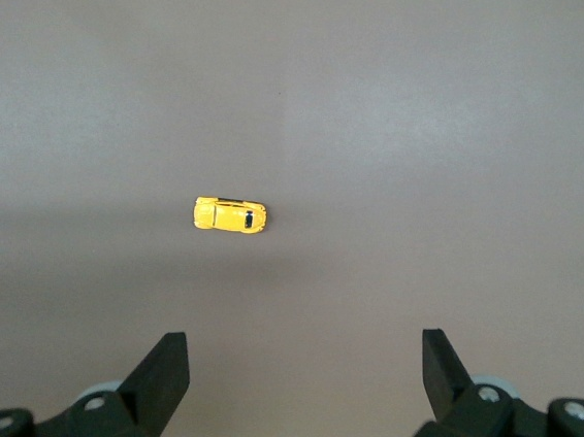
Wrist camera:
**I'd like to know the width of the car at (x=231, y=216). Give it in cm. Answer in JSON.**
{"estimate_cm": 4.5}

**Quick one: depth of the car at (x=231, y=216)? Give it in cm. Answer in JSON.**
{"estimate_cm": 56.9}

